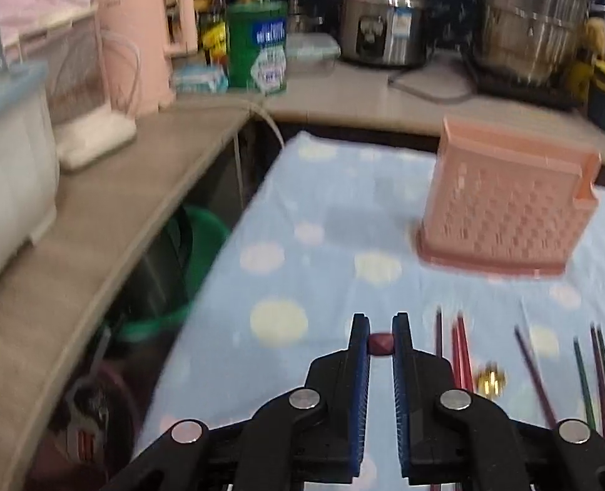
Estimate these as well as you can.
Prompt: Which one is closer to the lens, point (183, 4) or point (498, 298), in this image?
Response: point (498, 298)

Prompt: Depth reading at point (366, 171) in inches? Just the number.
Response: 21.1

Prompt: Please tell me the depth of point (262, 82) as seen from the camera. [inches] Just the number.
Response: 27.9

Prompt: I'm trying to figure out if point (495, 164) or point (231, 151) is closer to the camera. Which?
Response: point (495, 164)

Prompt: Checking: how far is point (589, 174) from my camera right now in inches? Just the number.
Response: 13.3

